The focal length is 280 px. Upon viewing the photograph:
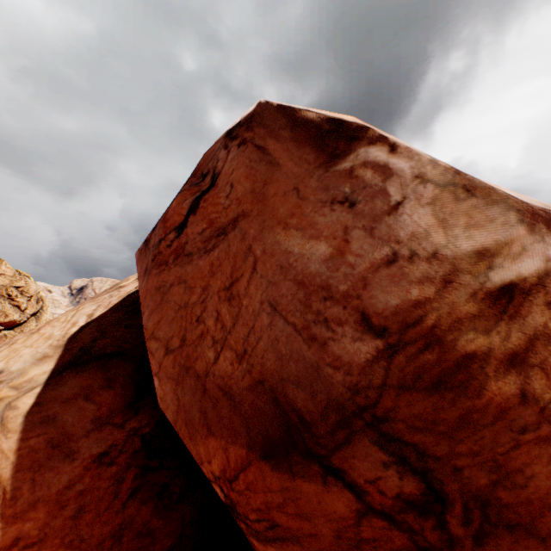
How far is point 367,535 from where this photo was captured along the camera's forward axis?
14.2 feet

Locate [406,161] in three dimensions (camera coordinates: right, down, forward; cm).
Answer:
(217, -189, 455)

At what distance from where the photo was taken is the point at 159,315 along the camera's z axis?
7078 mm

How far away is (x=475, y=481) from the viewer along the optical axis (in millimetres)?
3654

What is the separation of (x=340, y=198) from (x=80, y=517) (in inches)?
380

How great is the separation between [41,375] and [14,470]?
226 cm

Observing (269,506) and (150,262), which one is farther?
(150,262)

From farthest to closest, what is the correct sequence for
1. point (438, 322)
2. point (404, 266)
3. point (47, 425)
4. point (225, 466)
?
point (47, 425) → point (225, 466) → point (404, 266) → point (438, 322)

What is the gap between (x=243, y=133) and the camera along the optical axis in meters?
6.77

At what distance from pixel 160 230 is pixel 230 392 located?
16.9 ft

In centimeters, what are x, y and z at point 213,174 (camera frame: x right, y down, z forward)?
(-170, -276, 751)

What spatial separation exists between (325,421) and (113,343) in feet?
25.1

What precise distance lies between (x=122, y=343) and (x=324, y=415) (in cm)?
736

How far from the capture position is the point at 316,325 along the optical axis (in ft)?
14.0

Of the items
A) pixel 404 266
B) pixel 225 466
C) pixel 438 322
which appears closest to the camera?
pixel 438 322

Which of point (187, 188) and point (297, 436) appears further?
point (187, 188)

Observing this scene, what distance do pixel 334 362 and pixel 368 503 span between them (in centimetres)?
218

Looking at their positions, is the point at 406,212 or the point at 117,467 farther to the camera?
the point at 117,467

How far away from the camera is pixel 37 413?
7.28 metres

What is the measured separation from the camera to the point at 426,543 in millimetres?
3875

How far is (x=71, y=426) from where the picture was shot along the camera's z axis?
23.7 ft

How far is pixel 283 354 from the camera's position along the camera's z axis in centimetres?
458

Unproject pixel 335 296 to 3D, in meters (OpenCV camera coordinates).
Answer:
(0.93, 0.33, 4.29)
